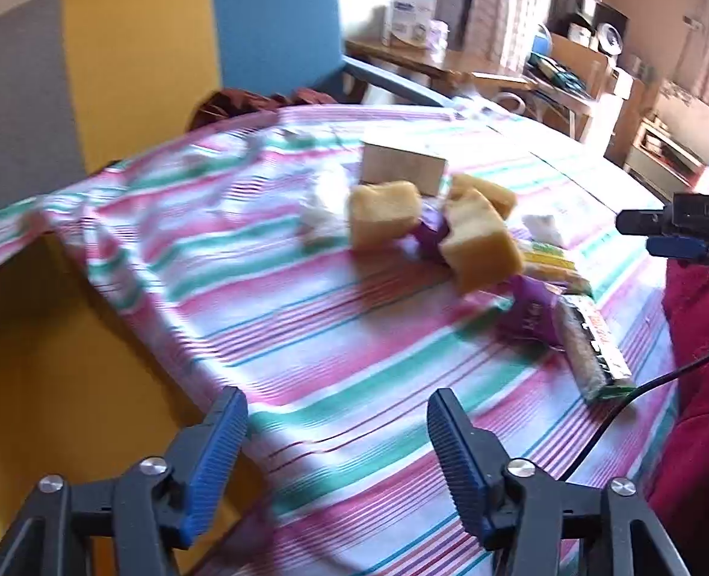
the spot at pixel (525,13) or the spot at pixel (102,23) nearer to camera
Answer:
The spot at pixel (102,23).
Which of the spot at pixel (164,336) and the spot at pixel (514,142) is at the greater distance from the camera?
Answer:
The spot at pixel (514,142).
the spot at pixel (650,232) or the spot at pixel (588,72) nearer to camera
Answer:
The spot at pixel (650,232).
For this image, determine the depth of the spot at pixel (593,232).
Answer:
41 cm.
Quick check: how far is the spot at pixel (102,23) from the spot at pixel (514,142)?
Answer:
94 cm.
